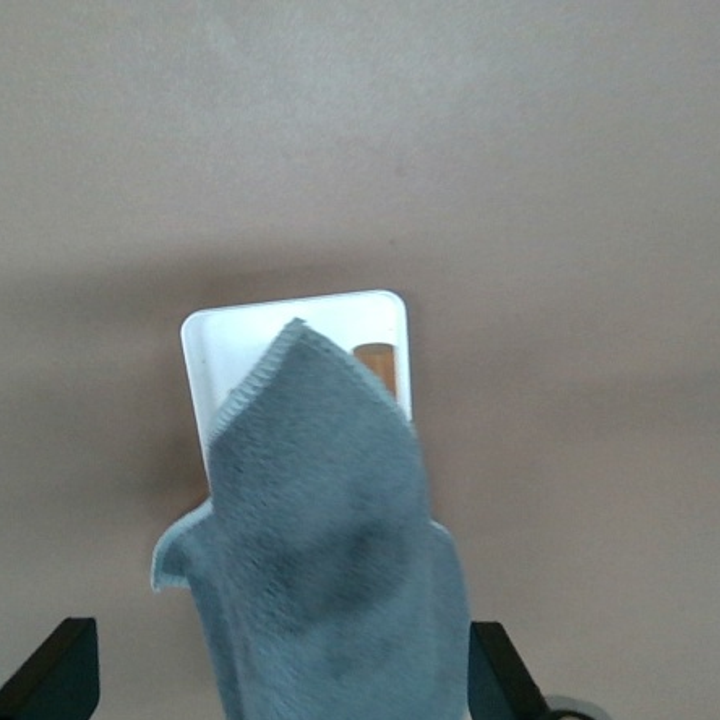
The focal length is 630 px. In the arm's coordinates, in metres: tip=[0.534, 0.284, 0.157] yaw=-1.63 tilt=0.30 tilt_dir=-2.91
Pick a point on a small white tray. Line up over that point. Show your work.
Small white tray: pixel (226, 341)
Going straight down, the gripper lands at: (283, 565)
Error right in the picture ≈ -0.022 m
Error up in the picture ≈ 0.035 m
Picture right, in the arm's axes = (cos(yaw), sin(yaw)) = (cos(-1.63), sin(-1.63)) = (-0.059, -0.998)
Picture up, in the arm's axes = (-sin(yaw), cos(yaw)) = (0.998, -0.059)
Move = error right × picture right + error up × picture up = -0.022 × (-0.059, -0.998) + 0.035 × (0.998, -0.059) = (0.036, 0.020) m
New position = tip + move = (0.534, 0.284) + (0.036, 0.020) = (0.570, 0.304) m
Length of the move = √(0.036² + 0.020²) = 0.041 m
Lined up before the move (within 0.02 m)? 0.041 ≥ 0.02, so no
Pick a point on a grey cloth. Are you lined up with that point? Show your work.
Grey cloth: pixel (318, 568)
Going straight down, the gripper lands at: (283, 565)
Error right in the picture ≈ 0.011 m
Error up in the picture ≈ -0.004 m
Picture right, in the arm's axes = (cos(yaw), sin(yaw)) = (cos(-1.63), sin(-1.63)) = (-0.059, -0.998)
Picture up, in the arm's axes = (-sin(yaw), cos(yaw)) = (0.998, -0.059)
Move = error right × picture right + error up × picture up = 0.011 × (-0.059, -0.998) + (-0.004) × (0.998, -0.059) = (-0.005, -0.011) m
New position = tip + move = (0.534, 0.284) + (-0.005, -0.011) = (0.529, 0.273) m
Length of the move = √((-0.005)² + (-0.011)²) = 0.012 m
Lined up (within 0.02 m)? 0.012 < 0.02, so yes
